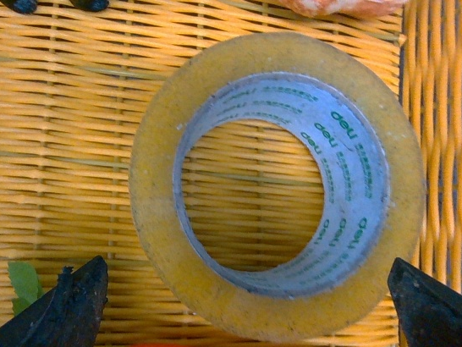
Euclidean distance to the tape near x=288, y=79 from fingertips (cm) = 7.2
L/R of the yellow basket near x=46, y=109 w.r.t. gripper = left
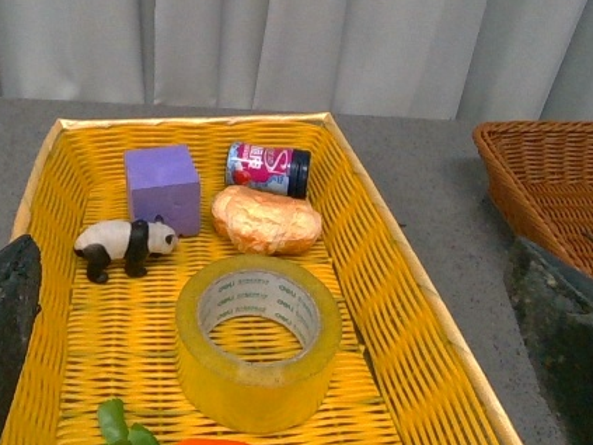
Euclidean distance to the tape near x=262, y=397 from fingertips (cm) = 26.1
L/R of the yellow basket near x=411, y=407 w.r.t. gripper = right
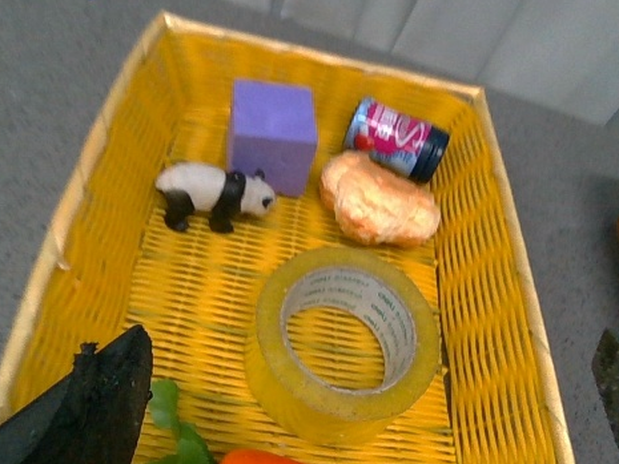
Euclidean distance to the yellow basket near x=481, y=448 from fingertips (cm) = 25.5
